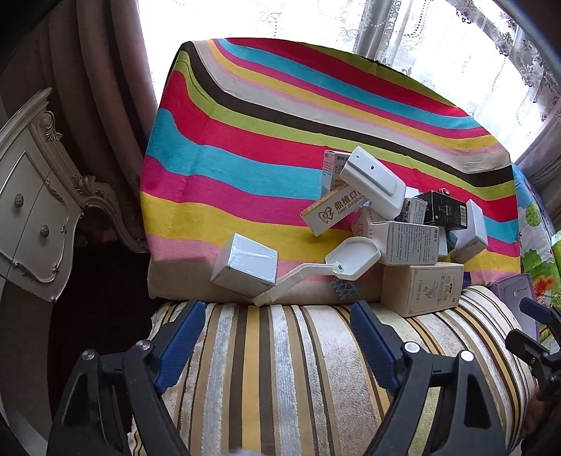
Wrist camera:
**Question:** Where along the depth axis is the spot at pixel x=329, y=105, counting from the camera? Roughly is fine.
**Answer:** about 42 centimeters

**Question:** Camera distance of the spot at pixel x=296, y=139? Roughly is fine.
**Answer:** about 34 centimeters

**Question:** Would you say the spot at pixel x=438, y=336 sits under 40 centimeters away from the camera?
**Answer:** yep

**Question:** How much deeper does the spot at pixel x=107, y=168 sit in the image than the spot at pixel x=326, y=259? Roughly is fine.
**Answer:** about 22 centimeters

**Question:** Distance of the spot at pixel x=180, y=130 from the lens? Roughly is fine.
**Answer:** about 24 centimeters

